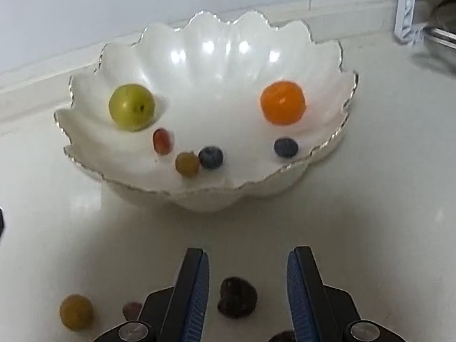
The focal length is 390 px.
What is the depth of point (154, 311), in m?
0.089
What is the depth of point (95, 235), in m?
0.315
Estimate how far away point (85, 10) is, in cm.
41.5
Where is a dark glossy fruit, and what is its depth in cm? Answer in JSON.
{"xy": [236, 302], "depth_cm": 24.6}
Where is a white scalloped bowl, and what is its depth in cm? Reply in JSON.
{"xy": [209, 69], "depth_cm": 45.4}
